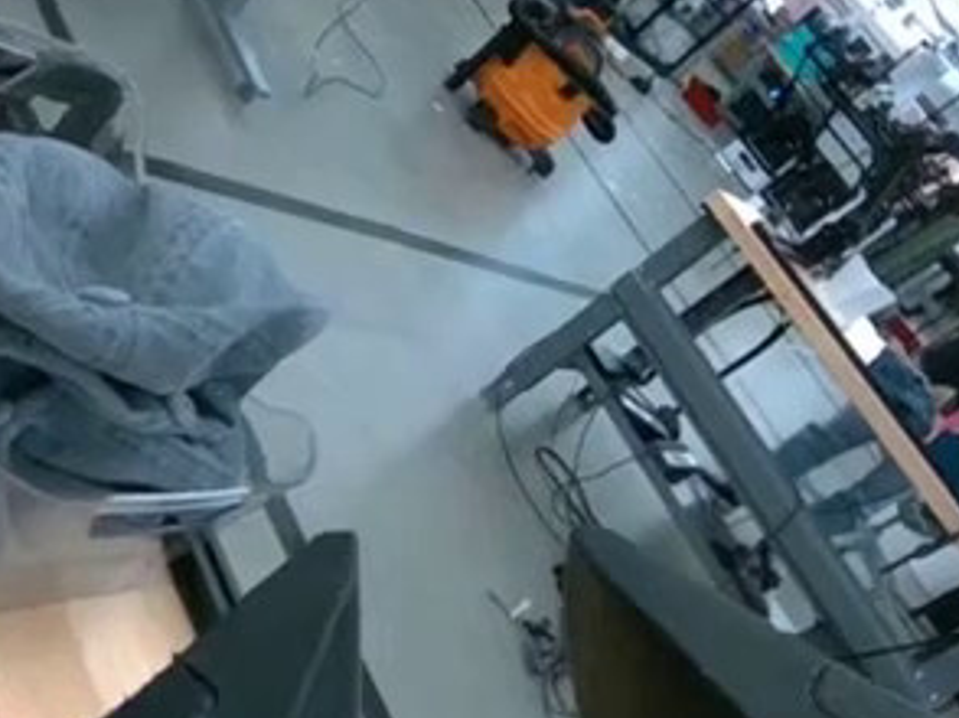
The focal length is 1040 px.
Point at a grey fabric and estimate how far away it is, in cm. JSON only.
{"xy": [92, 308], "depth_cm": 33.5}
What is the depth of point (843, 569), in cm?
240.7
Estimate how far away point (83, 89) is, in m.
0.625
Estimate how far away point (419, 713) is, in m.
1.973
